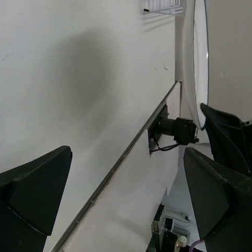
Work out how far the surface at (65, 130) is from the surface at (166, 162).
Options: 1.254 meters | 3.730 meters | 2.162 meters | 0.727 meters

0.727 meters

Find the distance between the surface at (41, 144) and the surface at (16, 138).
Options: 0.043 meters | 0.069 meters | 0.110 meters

0.043 meters

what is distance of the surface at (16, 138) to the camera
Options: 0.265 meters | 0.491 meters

0.265 meters

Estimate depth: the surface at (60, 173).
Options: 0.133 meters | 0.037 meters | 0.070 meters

0.133 meters

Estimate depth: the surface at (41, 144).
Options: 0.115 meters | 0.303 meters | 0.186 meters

0.303 meters

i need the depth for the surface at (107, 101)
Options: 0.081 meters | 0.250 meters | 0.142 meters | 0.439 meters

0.439 meters

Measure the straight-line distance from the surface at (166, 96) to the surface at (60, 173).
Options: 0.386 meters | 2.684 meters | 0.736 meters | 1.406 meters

0.736 meters

